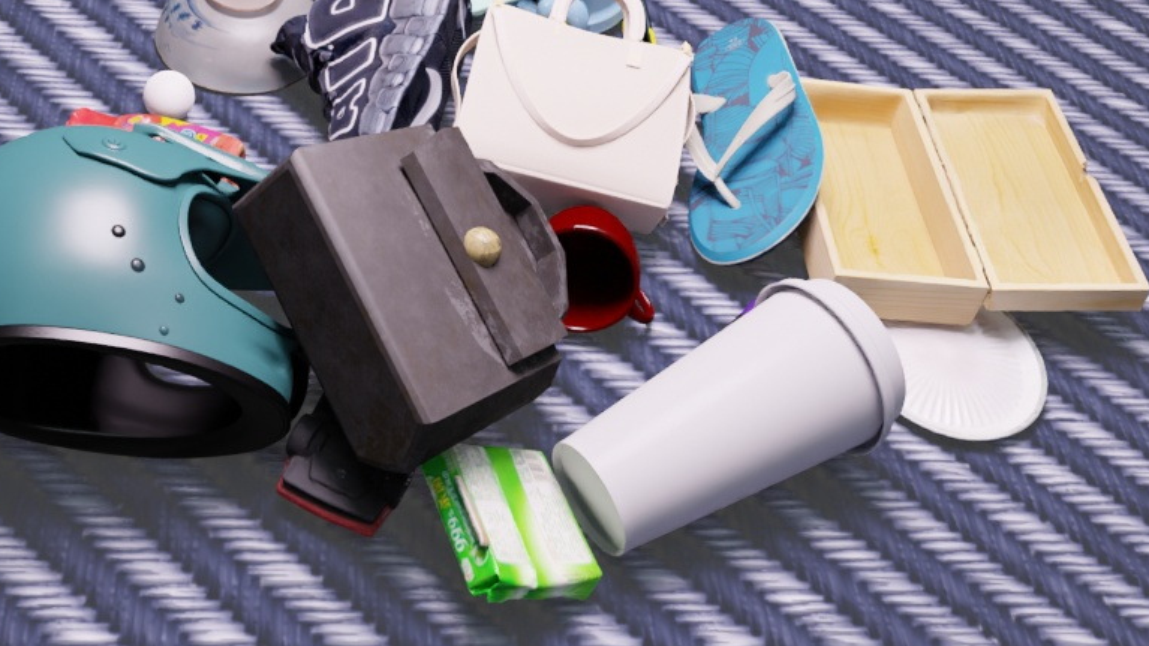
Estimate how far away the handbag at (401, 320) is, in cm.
87.9
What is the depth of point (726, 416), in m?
0.856
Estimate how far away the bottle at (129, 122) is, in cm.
104.9
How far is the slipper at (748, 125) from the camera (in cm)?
113.8
